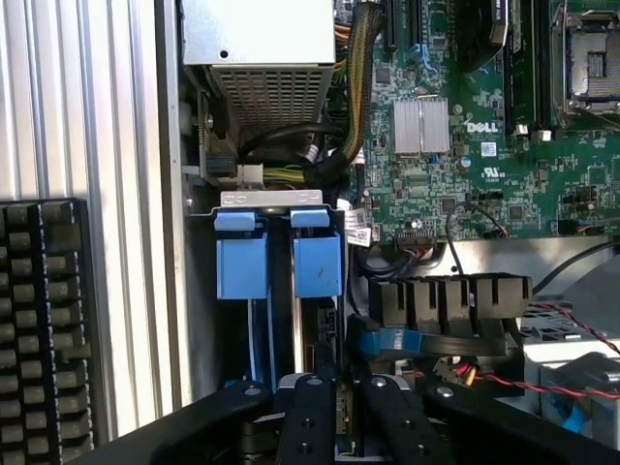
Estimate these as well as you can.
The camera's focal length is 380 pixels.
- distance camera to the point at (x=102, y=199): 13 in
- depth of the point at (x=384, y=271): 12 in
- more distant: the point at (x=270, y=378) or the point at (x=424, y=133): The point at (x=424, y=133)
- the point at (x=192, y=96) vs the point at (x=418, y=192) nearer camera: The point at (x=192, y=96)
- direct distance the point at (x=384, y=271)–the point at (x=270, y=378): 5 in
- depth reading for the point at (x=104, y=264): 13 in
